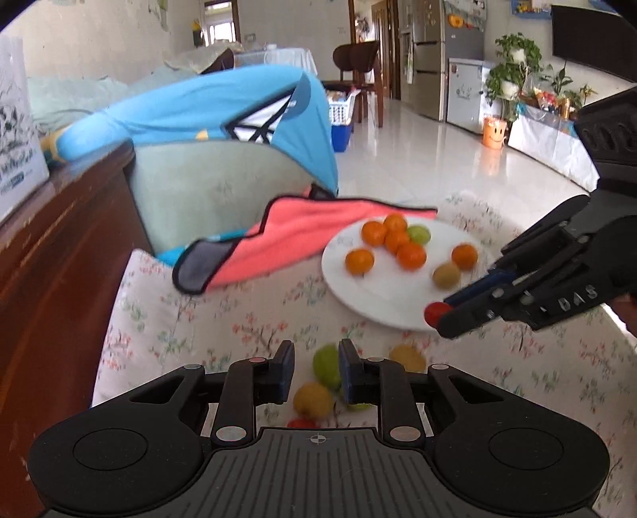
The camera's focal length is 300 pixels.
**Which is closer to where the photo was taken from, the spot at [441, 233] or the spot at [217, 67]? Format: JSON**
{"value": "spot at [441, 233]"}

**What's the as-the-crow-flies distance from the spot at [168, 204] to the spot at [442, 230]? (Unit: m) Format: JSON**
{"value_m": 0.400}

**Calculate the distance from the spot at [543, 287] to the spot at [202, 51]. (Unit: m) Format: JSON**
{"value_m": 2.186}

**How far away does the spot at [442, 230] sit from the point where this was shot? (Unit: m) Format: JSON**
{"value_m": 0.373}

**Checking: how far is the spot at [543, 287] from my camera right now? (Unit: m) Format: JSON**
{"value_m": 0.123}

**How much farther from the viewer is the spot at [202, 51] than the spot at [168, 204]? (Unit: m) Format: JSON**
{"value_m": 1.044}

